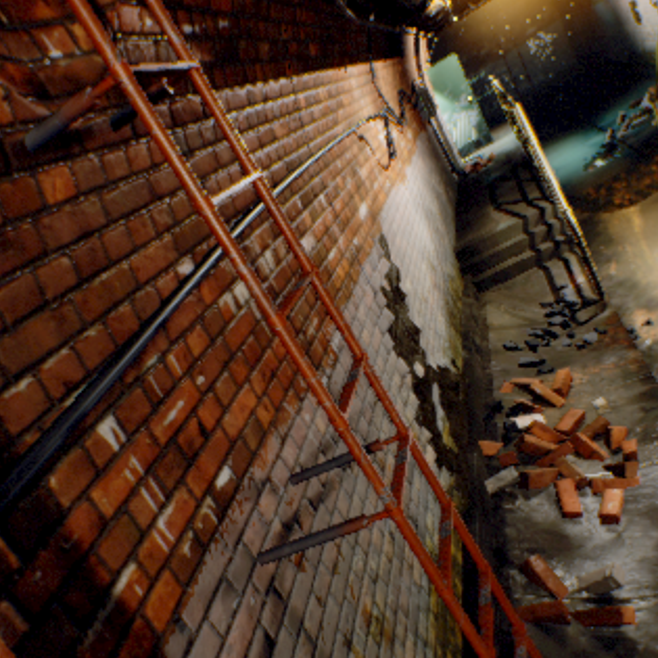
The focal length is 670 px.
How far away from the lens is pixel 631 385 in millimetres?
5593

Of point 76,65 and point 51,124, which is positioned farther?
point 76,65

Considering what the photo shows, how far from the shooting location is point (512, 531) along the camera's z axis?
416 centimetres

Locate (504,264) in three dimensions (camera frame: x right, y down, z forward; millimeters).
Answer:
(2251, -775, 8652)

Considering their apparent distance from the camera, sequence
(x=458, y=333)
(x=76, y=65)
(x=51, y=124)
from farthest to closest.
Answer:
(x=458, y=333) > (x=76, y=65) > (x=51, y=124)

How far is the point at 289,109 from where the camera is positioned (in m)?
3.99

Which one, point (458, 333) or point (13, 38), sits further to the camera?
point (458, 333)

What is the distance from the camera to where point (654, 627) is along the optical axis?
3297 millimetres

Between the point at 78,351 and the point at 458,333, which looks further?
the point at 458,333

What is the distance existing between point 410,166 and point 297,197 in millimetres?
5131

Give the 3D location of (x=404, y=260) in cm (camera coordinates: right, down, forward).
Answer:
(65, -56, 585)

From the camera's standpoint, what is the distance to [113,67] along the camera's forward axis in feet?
4.94

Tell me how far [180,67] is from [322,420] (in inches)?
59.6

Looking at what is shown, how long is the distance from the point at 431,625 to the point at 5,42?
2.69 m

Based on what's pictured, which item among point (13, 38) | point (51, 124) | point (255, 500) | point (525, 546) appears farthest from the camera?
point (525, 546)

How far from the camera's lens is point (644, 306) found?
707 centimetres

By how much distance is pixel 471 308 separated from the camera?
25.1 feet

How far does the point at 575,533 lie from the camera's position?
13.5ft

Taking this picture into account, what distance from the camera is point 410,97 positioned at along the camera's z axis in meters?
11.0

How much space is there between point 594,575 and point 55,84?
351 cm

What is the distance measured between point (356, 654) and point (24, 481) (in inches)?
58.6

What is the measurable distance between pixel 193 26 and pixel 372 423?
74.9 inches

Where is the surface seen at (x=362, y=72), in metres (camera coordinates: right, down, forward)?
(0.34, -2.47, 6.97)
